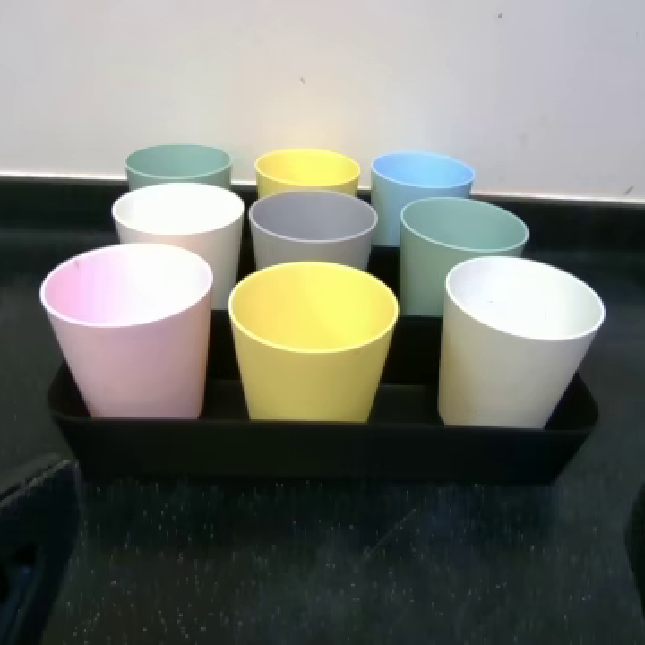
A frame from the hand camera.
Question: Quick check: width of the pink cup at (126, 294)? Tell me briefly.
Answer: It's about 2.5 in across.

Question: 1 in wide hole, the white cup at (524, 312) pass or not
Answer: No.

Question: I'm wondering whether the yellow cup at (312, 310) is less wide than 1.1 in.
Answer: No.

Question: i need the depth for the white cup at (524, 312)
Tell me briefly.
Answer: About 11.7 in.

